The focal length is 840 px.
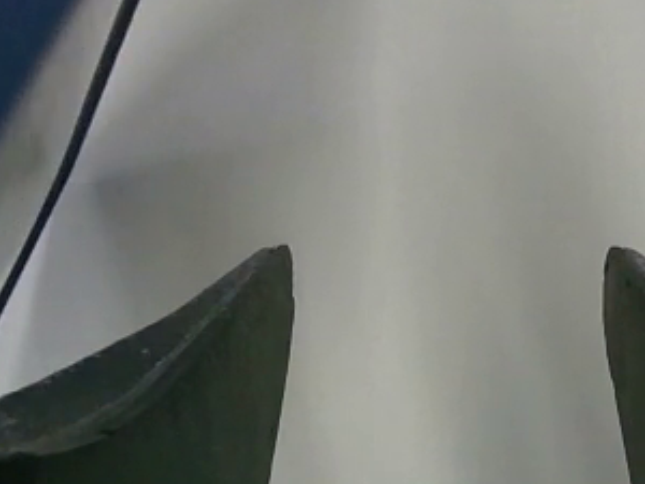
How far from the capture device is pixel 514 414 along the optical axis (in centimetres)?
47.7

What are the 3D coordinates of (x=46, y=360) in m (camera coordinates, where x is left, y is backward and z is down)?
(0.213, -0.692, 0.088)

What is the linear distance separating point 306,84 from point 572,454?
321 millimetres

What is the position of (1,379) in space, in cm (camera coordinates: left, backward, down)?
(25.4, -71.5, 10.6)

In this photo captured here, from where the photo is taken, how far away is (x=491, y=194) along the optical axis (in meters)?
0.52

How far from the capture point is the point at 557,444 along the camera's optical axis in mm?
460

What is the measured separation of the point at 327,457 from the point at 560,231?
0.20 m

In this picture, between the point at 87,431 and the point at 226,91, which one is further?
the point at 226,91

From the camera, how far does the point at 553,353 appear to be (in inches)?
18.50

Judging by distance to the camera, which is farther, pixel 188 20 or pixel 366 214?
pixel 188 20

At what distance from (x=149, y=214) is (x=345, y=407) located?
23.4 cm

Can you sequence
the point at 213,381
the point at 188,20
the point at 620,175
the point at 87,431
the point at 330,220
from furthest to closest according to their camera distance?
1. the point at 188,20
2. the point at 330,220
3. the point at 620,175
4. the point at 213,381
5. the point at 87,431

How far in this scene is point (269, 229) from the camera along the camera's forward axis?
601 millimetres

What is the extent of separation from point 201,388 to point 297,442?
465mm

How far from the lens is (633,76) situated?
1.585ft

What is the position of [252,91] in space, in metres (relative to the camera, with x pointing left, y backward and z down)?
(0.054, -0.643, -0.117)

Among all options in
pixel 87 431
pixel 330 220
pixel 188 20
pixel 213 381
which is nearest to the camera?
pixel 87 431

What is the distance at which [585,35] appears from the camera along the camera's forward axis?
0.51 meters

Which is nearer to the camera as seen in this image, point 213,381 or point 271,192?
point 213,381

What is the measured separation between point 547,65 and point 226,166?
25.2 centimetres

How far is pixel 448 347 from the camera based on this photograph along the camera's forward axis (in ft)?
1.67

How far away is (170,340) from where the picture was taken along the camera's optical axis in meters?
0.10

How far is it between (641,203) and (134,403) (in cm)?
42.9
